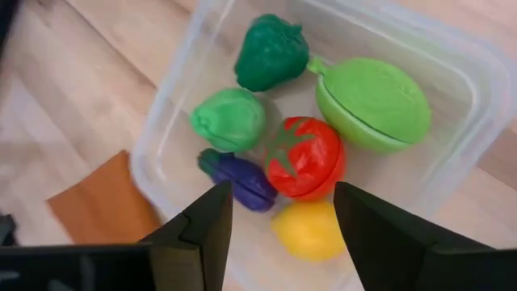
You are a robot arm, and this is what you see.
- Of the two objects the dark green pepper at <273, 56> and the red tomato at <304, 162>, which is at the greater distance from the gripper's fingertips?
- the dark green pepper
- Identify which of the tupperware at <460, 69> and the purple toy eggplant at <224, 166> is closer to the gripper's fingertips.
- the purple toy eggplant
